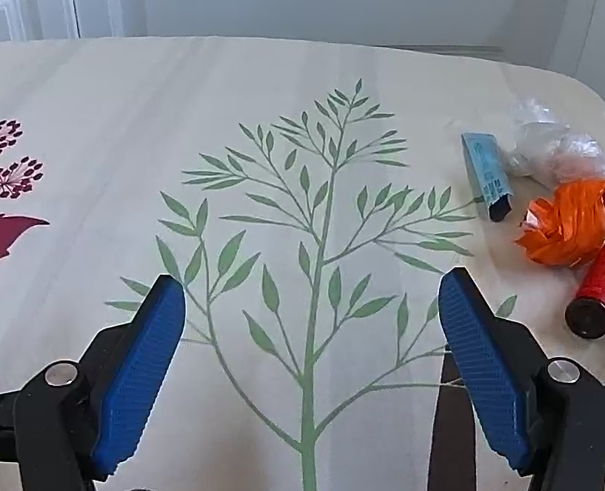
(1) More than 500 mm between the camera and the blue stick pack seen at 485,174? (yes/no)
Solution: no
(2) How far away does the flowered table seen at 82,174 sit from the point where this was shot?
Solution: 243 mm
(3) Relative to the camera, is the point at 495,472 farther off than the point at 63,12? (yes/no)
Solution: no
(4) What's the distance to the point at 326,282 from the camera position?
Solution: 201 mm
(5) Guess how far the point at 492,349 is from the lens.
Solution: 88 mm
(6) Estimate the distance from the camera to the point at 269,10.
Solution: 554 mm
